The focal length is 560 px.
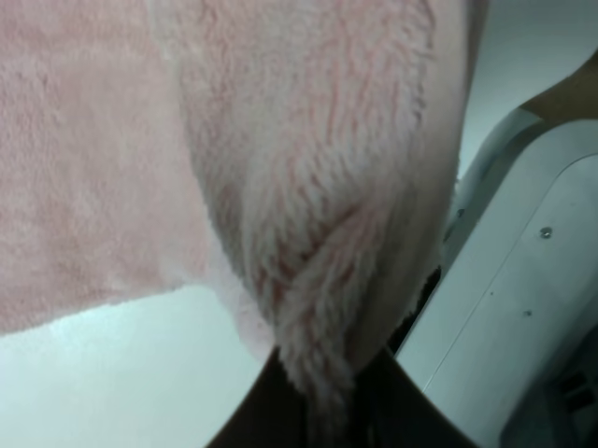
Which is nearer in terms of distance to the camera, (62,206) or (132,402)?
(62,206)

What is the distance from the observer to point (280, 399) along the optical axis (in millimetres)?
91

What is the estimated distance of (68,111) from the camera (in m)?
0.194

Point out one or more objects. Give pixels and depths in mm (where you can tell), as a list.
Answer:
- white housing [523, 308]: 445 mm
- towel [308, 186]

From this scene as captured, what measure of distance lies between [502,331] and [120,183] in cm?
34.8

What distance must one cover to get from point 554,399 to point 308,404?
386mm

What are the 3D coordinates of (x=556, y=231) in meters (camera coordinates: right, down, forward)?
(0.190, 0.003, 0.431)

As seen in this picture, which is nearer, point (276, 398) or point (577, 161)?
point (276, 398)

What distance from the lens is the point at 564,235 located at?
431mm

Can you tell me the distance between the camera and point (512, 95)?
253 mm

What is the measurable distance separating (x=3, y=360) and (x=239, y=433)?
237 mm

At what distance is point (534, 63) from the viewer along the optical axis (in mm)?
249

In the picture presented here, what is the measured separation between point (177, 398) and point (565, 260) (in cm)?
30.9

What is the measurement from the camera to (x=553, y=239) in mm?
432

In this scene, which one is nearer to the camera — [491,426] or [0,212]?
[0,212]

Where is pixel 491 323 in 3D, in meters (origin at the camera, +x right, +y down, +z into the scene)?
(0.147, 0.075, 0.447)

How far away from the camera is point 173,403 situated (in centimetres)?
28.8

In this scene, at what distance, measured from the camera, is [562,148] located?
1.391 ft
